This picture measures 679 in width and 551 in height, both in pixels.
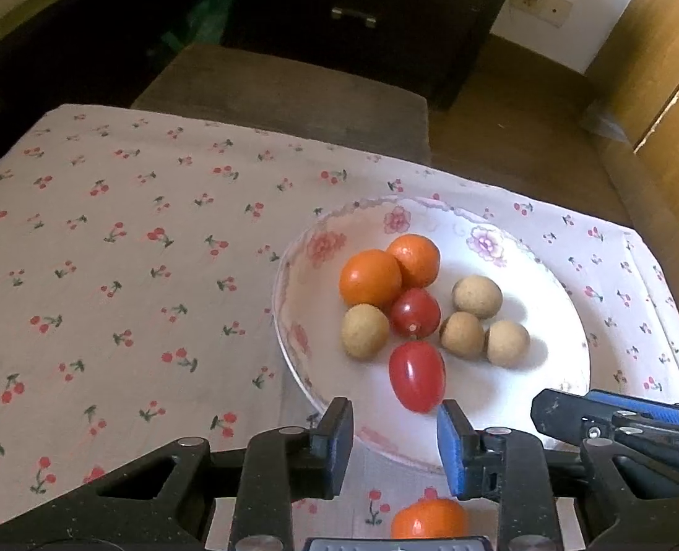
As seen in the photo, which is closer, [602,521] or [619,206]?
[602,521]

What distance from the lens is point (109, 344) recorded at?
0.223 meters

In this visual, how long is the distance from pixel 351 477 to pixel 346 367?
58 millimetres

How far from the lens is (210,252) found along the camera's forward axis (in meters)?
0.280

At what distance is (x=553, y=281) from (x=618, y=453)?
8.74 inches

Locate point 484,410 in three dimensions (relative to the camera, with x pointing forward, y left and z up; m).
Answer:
(0.242, -0.080, -0.075)

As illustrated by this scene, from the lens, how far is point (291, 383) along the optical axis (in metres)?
0.236

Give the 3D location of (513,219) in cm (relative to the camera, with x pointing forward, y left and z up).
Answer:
(36.6, -14.4, 4.8)

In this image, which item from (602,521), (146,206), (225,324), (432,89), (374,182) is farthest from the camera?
(432,89)

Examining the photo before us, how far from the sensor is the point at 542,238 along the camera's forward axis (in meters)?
0.365

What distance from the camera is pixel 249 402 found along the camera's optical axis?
22.4 cm

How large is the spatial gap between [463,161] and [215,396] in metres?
0.822

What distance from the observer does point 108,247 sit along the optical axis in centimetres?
26.2

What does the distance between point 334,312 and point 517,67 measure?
129.7cm

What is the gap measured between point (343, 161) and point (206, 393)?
214 millimetres

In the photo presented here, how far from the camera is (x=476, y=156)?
0.944 meters

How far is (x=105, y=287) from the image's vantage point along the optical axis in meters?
0.244

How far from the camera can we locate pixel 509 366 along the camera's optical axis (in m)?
0.255

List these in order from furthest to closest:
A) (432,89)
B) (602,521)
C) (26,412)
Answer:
1. (432,89)
2. (26,412)
3. (602,521)

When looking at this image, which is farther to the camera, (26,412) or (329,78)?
(329,78)

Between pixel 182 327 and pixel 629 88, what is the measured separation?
1.268m

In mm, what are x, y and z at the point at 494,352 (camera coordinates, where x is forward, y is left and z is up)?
(252, -88, -44)
